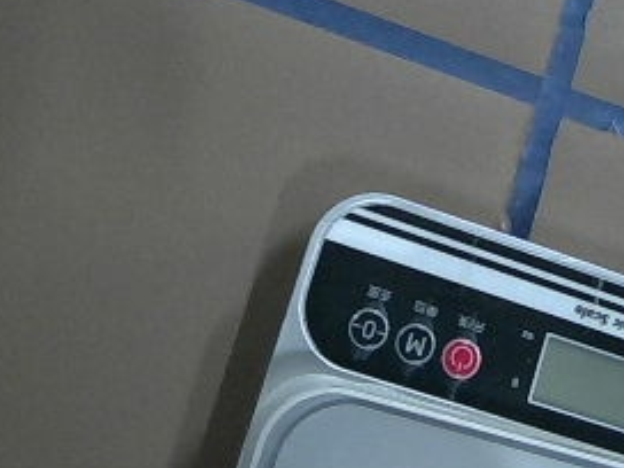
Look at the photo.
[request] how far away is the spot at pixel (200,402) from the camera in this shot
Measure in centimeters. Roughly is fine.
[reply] 32
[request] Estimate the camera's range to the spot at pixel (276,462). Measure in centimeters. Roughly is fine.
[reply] 29
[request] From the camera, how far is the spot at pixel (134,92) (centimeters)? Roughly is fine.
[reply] 32
